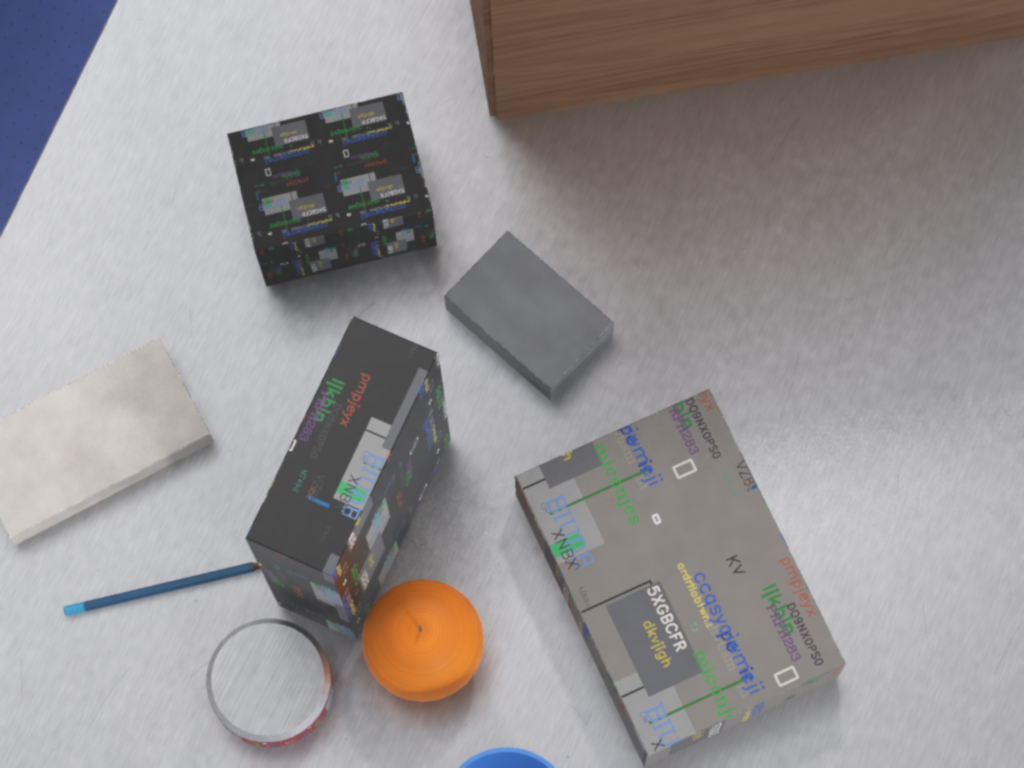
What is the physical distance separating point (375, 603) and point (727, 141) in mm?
433

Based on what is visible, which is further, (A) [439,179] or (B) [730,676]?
(A) [439,179]

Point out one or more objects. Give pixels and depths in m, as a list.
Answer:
- can [269, 683]: 1.895 m

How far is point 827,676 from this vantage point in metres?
1.891

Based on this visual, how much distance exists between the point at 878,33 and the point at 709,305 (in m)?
0.229

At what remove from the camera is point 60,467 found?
195.0 cm

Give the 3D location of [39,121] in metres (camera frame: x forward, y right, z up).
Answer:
(2.696, -0.457, 0.254)

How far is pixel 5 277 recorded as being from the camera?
6.601 feet

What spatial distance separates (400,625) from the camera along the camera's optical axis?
1864 millimetres

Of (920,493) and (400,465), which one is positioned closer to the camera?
(400,465)

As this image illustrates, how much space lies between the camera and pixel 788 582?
1885 millimetres

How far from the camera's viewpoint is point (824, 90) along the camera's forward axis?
2042mm

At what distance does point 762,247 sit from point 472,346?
22.1 centimetres

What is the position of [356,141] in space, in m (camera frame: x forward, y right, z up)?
(1.951, -0.109, 0.170)

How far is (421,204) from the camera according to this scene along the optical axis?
193.8 centimetres

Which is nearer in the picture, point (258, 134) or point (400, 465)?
point (400, 465)

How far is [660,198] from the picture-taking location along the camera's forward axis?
202.1cm

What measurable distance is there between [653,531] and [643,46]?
0.340 m
